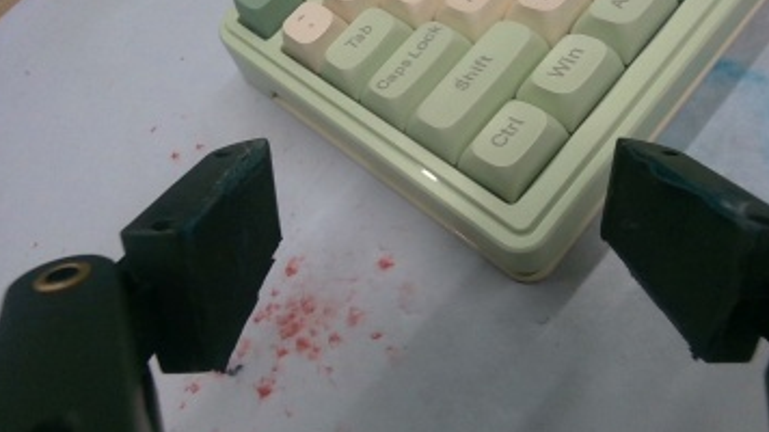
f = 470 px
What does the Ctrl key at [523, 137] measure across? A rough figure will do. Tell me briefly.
The true width of the Ctrl key at [523, 137] is 2cm.
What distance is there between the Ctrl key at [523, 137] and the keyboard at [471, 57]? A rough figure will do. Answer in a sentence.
A straight line from the Ctrl key at [523, 137] to the keyboard at [471, 57] would be 3cm long.
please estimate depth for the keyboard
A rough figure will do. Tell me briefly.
The distance between the lens and the keyboard is 12cm.
